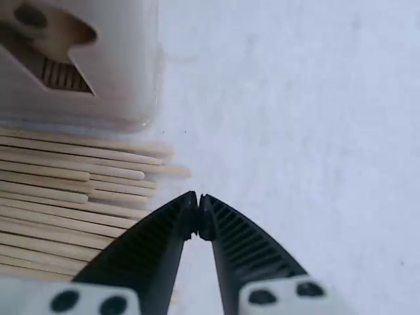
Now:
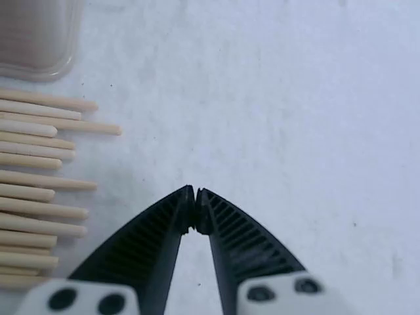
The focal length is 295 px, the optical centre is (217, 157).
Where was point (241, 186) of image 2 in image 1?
[288, 223]
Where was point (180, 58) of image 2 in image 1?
[244, 102]
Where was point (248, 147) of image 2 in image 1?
[299, 188]
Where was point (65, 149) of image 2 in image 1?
[150, 189]
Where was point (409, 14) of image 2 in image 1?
out of view
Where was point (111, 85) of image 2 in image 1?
[185, 132]
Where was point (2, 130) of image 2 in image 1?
[106, 174]
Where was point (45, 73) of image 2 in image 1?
[136, 126]
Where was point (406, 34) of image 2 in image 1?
out of view
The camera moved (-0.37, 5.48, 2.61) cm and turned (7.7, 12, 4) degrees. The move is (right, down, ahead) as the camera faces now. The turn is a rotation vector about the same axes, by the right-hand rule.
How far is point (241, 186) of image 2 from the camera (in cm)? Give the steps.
In image 1: (288, 223)
Lens distortion: small
Without the rotation = (288, 223) rotated by (-7.7, -12, -4) degrees = (232, 261)
Disparity in y = 261 − 186 = 75 px
Pixels from centre = 261 − 157 = 104 px
Depth = (focal length × move down − pixels from centre × move ahead) / disparity = (295 × 5.48 − 104 × 2.61) / 75 = (1616.6 − 271.44) / 75 = 1345.16 / 75 = 17.9 cm
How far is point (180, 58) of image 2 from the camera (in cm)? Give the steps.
In image 1: (244, 102)
Lens distortion: small
Without the rotation = (244, 102) rotated by (-7.7, -12, -4) degrees = (180, 143)
Disparity in y = 143 − 58 = 85 px
Pixels from centre = 143 − 157 = -14 px
Depth = (focal length × move down − pixels from centre × move ahead) / disparity = (295 × 5.48 − (-14) × 2.61) / 85 = (1616.6 − (-36.54)) / 85 = 1653.14 / 85 = 19.4 cm
